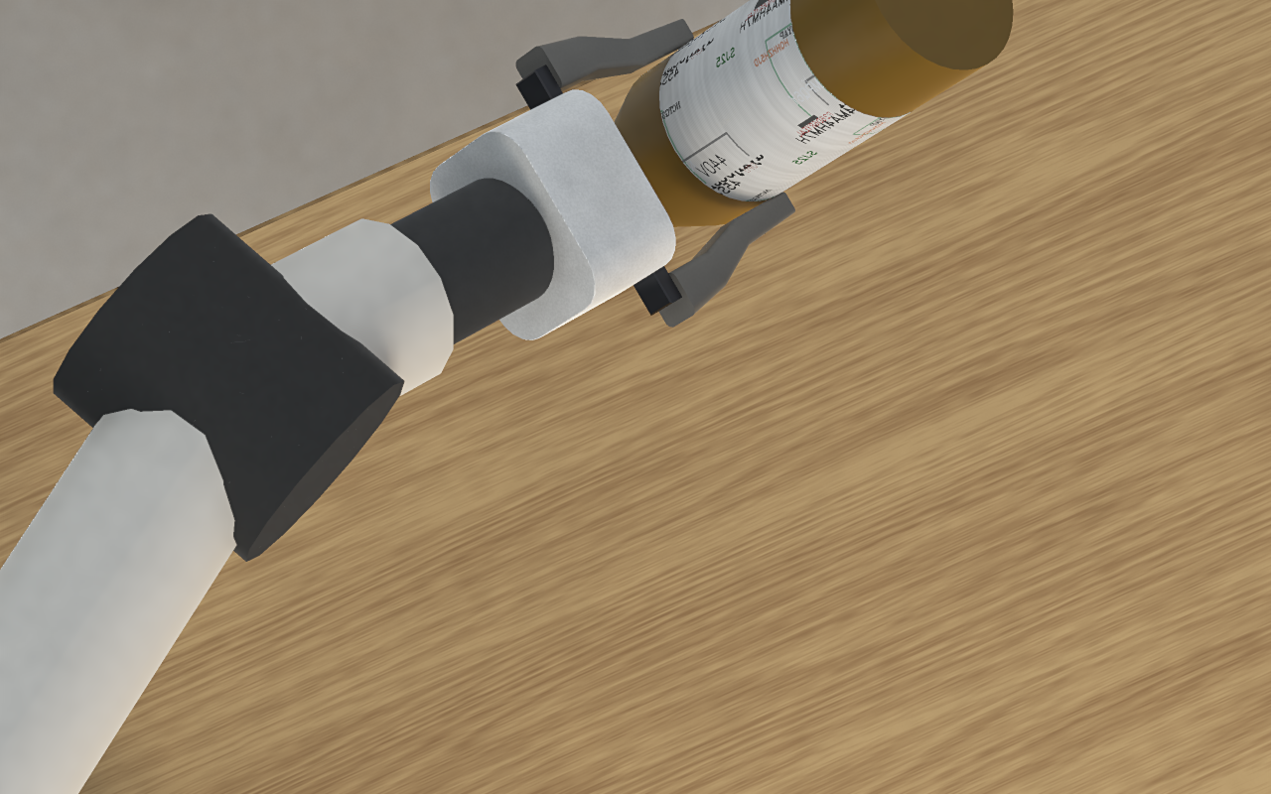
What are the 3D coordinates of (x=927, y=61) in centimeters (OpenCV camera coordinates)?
(9.2, -10.6, 124.9)

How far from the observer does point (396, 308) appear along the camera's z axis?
1210 millimetres

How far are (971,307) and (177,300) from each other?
0.45 metres

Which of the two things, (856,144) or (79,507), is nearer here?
(79,507)

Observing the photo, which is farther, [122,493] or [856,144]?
[856,144]

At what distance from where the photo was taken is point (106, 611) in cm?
114.8

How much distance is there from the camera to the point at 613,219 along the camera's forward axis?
1.27m

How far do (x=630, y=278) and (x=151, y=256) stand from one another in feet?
0.58

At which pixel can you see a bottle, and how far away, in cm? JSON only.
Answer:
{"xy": [793, 93], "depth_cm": 128.4}

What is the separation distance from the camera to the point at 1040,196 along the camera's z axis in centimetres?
153.5

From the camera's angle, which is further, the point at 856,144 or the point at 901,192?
the point at 901,192

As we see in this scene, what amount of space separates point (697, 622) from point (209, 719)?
7.51 inches

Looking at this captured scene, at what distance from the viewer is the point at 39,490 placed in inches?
60.00

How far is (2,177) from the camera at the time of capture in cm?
218.3

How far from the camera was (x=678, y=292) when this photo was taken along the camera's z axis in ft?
4.28

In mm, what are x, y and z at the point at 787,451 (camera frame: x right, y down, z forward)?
(59, 21, 1526)

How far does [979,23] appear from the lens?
1.27m

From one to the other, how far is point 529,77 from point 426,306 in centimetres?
11.9
